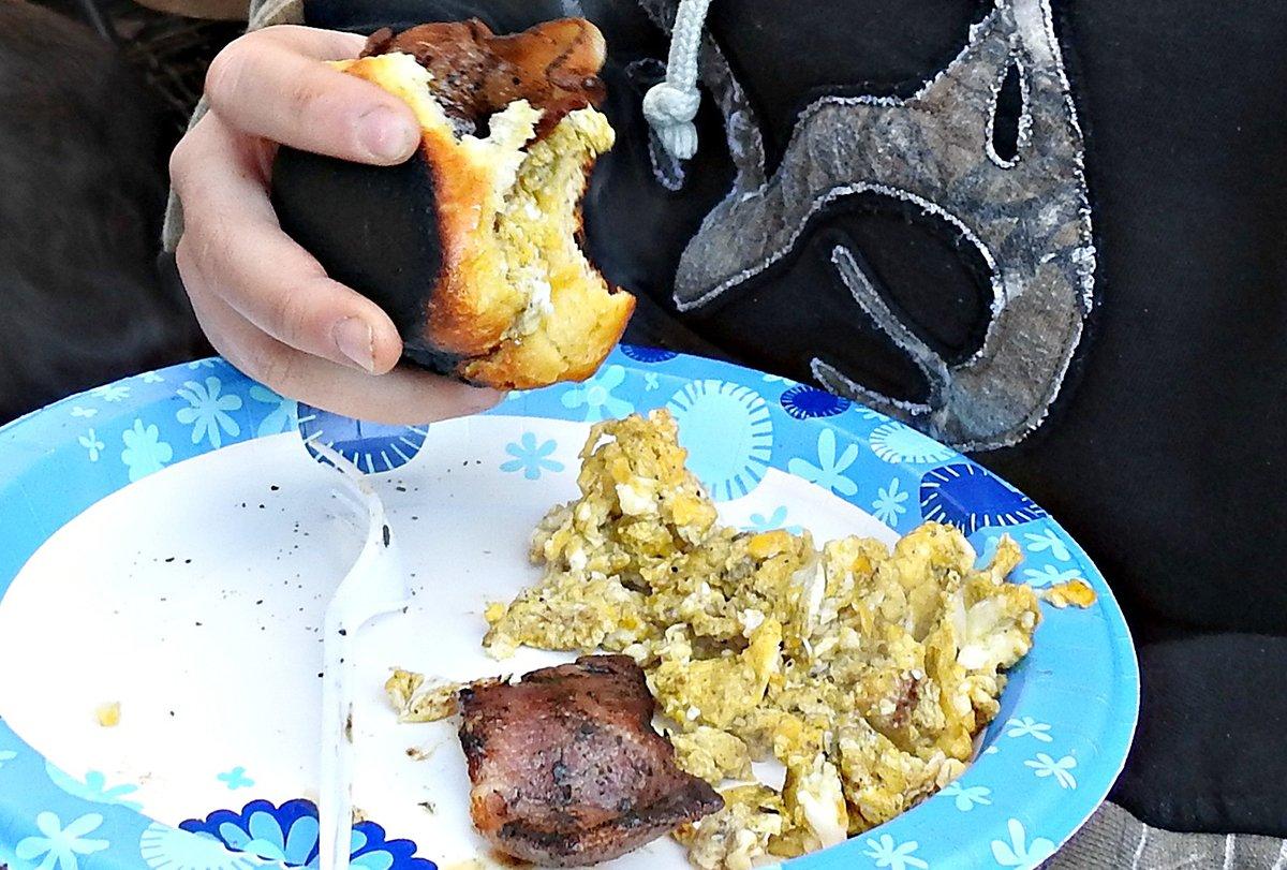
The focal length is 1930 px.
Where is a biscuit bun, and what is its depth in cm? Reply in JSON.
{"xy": [472, 204], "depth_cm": 40.3}
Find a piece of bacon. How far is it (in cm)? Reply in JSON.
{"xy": [503, 64], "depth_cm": 42.1}
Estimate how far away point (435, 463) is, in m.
0.535
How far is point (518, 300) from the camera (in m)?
0.418
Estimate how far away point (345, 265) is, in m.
0.415
